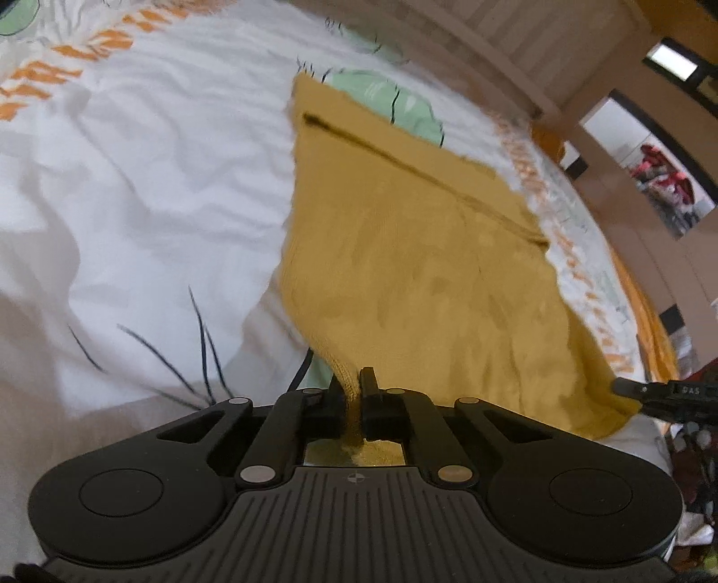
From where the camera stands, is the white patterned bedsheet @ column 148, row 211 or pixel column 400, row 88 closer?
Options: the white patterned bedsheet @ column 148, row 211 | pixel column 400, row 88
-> the white patterned bedsheet @ column 148, row 211
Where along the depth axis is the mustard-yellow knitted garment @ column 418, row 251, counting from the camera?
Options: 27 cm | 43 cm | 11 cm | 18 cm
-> 27 cm
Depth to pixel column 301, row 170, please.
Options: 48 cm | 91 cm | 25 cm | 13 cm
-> 25 cm
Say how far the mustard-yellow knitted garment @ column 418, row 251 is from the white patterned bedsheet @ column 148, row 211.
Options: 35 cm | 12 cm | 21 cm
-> 21 cm
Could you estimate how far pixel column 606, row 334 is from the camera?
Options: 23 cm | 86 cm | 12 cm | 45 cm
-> 45 cm
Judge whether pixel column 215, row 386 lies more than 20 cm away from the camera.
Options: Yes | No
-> No
